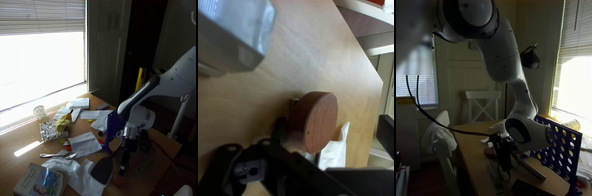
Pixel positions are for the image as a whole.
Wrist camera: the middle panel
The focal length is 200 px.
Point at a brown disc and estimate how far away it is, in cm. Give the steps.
Position in the image: (320, 124)
Opposite edges: (306, 152), (316, 91)
Size in pixels = √((316 - 306)² + (152 - 91)²) = 62 px
True size ≈ 5.0 cm
Distance from the camera = focal length × true size / size in pixels = 200 × 5.0 / 62 = 16.1 cm
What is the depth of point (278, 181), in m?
0.10
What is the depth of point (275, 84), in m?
0.15
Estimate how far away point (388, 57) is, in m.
1.17
